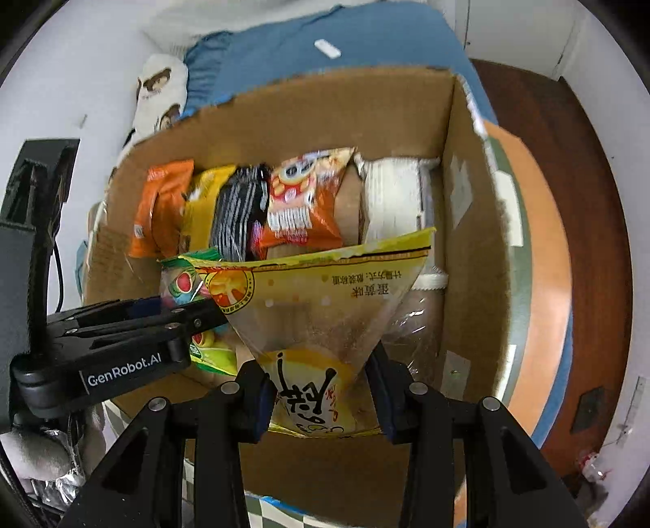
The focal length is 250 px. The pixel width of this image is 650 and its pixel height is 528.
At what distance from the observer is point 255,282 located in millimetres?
82

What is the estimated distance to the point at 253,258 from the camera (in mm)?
212

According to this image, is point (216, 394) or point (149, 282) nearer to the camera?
point (216, 394)

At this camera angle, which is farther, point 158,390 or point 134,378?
point 158,390

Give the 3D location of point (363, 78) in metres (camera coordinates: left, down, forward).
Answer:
(-0.025, -0.122, 0.120)

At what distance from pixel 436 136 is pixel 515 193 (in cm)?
8.4

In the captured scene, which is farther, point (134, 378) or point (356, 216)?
point (356, 216)

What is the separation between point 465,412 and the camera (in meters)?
0.065

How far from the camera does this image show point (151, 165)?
0.223m

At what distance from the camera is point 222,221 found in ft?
0.667

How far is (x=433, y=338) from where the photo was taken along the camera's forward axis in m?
0.171

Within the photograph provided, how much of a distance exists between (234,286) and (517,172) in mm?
245

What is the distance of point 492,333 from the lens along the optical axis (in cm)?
8.5

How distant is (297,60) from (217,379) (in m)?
1.006

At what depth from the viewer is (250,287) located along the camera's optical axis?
3.24 inches

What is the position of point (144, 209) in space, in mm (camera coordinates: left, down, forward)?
(193, -69, 215)

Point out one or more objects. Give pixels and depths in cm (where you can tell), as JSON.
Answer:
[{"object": "bear-print pillow", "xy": [158, 93], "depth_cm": 72.4}, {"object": "blue bed", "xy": [325, 57]}, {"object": "yellow-topped clear snack bag", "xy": [321, 296]}]

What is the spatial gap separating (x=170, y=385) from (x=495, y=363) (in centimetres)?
25.8
